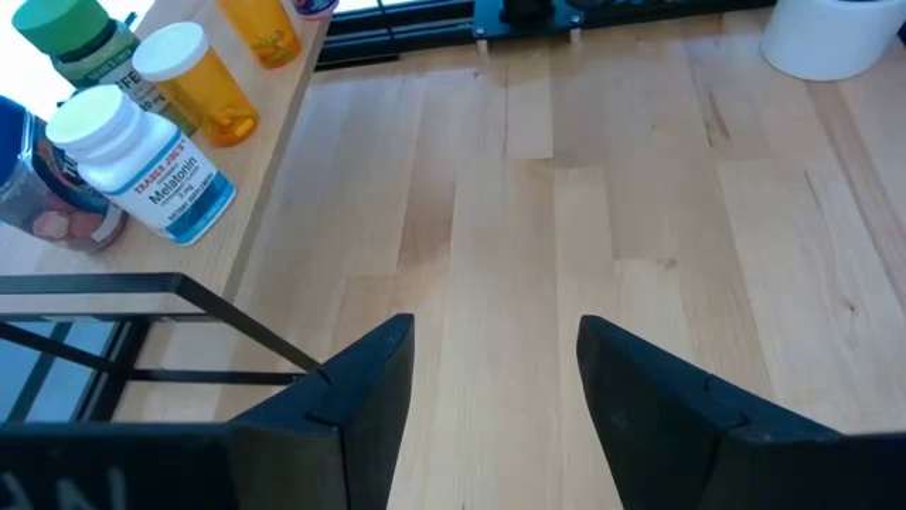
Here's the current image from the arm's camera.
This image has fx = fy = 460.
> If the white cap at (174, 47) were pushed to the right in the image, would it end up nearer the photo's centre?
Yes
> After a top-bottom mirror of this image, would the white cap at (174, 47) sit in the right or left half?
Left
